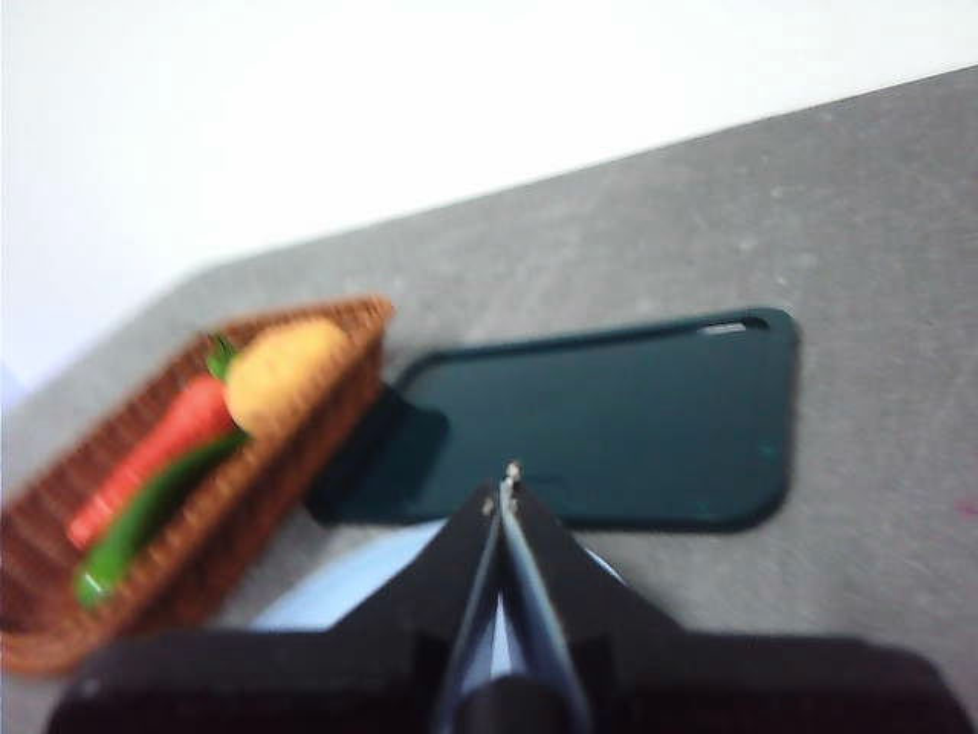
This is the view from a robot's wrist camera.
Input: Sharing only one half of the picture, right or left, which half would mostly leave out the carrot?
Output: Right
Input: If an object at the centre and the potato were listed from left to right, would the potato be listed after or before the centre object?
Output: Before
Input: When listing objects in order starting from the image's right edge, does the potato come after or before the gripper?
Output: After
